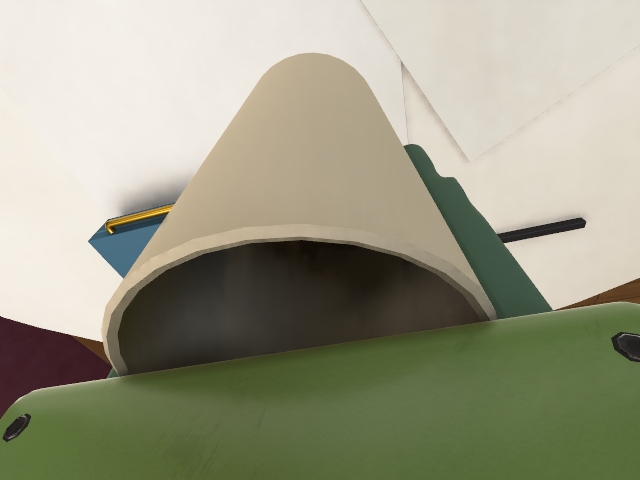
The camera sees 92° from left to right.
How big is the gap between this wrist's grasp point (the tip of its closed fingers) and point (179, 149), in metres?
0.358

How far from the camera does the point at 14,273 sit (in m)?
0.580

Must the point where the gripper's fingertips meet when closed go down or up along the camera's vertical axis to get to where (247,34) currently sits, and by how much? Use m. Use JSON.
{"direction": "up", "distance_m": 0.204}

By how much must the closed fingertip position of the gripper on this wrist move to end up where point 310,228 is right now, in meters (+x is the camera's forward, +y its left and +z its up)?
(-0.106, 0.000, -0.025)

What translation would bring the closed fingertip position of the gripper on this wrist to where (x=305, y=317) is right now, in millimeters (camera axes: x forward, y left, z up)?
(-33, 4, -54)

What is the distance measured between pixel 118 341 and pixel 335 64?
0.419 feet

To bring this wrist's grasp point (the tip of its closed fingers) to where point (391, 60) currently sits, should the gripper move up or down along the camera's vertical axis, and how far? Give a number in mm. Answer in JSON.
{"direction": "up", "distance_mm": 185}

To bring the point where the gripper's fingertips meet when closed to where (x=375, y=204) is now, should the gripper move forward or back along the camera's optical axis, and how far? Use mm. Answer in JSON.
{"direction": "back", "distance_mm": 99}

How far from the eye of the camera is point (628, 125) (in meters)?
0.413

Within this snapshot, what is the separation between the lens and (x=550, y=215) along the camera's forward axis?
50.4 cm

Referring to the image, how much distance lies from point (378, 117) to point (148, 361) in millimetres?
85

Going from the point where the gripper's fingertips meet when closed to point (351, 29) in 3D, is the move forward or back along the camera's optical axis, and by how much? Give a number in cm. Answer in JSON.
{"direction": "forward", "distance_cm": 19.9}

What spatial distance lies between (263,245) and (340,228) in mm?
98

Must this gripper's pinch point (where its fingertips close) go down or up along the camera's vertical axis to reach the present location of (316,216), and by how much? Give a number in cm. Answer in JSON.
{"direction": "down", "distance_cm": 2.4}

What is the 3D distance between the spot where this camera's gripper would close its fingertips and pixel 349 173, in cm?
9.6

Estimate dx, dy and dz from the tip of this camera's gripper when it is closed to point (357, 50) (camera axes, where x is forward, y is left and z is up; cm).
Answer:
(21.1, -4.4, 19.3)

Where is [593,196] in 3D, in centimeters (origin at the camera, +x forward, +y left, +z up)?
(48.2, -42.9, 6.8)

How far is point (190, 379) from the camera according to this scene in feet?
0.168

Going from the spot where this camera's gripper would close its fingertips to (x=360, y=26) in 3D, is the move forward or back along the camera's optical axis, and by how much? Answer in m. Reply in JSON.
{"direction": "forward", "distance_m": 0.197}

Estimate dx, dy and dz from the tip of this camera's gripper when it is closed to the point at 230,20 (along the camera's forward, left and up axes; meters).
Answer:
(0.193, 0.097, 0.214)
